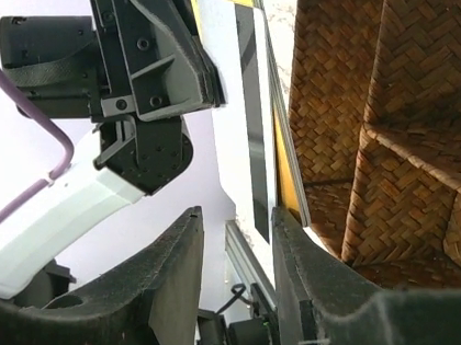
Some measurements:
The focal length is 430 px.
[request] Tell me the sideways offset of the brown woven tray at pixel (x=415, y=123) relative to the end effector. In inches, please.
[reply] right 3.9
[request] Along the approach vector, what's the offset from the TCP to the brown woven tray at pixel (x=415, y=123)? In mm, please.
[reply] 92
